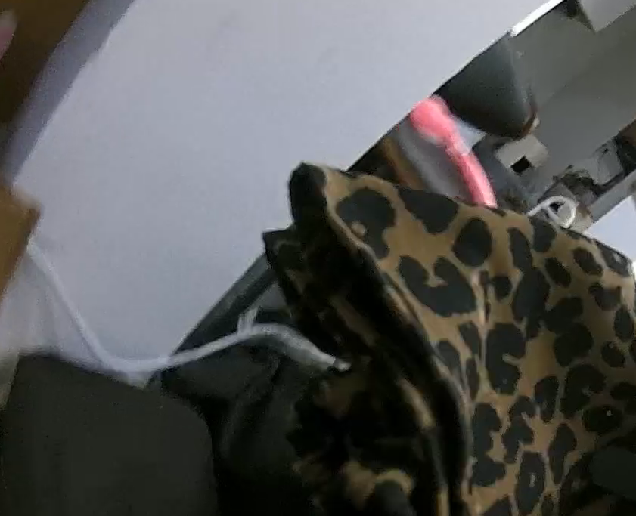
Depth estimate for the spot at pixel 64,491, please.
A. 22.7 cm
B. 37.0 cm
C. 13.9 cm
B.
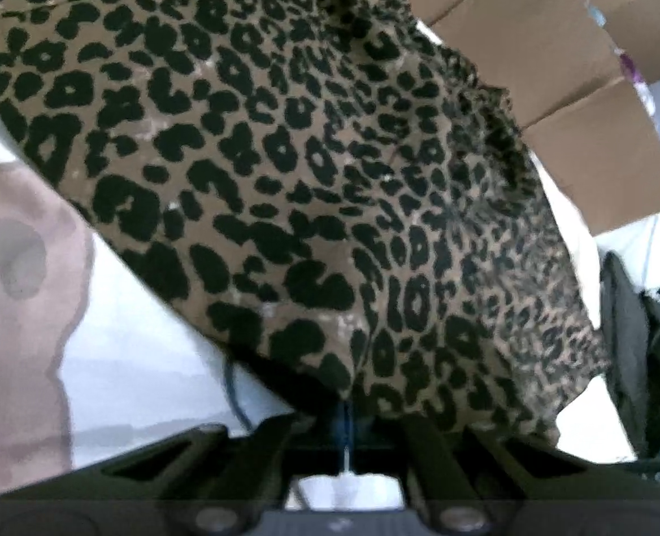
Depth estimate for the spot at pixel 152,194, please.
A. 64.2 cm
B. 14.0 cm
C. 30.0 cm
B.
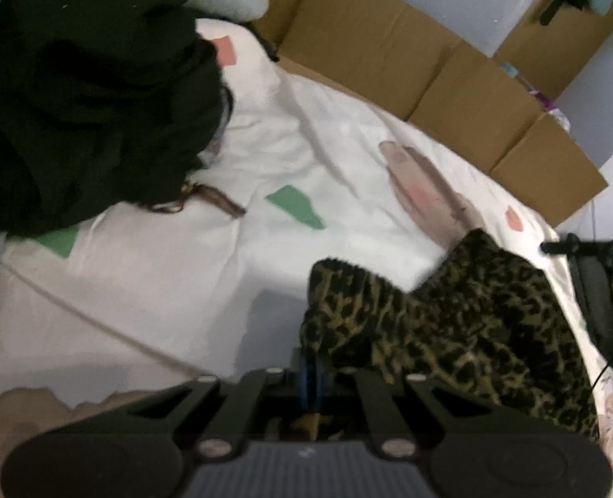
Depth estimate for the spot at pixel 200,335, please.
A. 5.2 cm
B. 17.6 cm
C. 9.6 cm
B.
